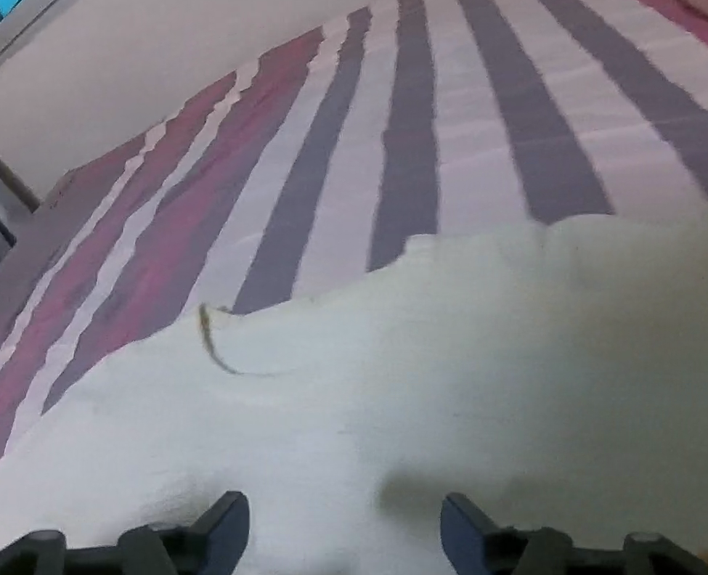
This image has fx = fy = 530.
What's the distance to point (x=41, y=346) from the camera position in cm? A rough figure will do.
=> 51 cm
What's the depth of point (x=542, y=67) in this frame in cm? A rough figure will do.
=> 45 cm
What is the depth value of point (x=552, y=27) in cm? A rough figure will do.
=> 53 cm
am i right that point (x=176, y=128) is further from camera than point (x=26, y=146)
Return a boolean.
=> false
